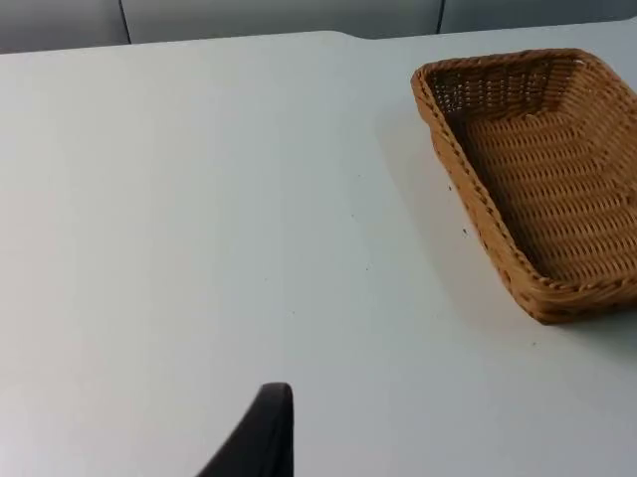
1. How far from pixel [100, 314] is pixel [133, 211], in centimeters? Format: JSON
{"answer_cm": 11.3}
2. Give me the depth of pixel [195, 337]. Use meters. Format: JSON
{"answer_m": 0.463}
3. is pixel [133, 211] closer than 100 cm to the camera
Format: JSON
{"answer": true}
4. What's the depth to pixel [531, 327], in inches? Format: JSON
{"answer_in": 18.6}
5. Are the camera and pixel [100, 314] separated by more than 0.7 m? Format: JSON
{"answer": false}
